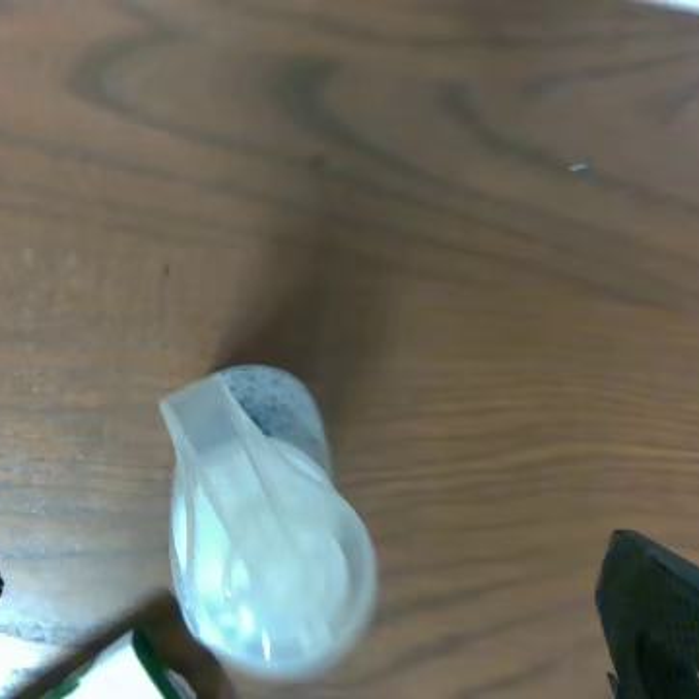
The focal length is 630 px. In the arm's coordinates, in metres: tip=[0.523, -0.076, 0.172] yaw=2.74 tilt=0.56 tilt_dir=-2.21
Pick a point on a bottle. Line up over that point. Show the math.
Bottle: at (274, 552)
Where the gripper would land: (274, 555)
Error right in the picture: about 0.000 m
Error up in the picture: about 0.000 m
Picture right, in the arm's axes = (cos(yaw), sin(yaw)) = (cos(2.74), sin(2.74)) = (-0.920, 0.391)
Picture up, in the arm's axes = (-sin(yaw), cos(yaw)) = (-0.391, -0.920)
Move = error right * picture right + error up * picture up = 0.000 * (-0.920, 0.391) + 0.000 * (-0.391, -0.920) = (0.000, 0.000) m
Target = tip + move = (0.523, -0.076) + (0.000, 0.000) = (0.523, -0.076) m
Distance to move = sqrt(0.000^2 + 0.000^2) = 0.000 m
Lined up before the move (within 0.02 m)? 0.000 < 0.02, so yes
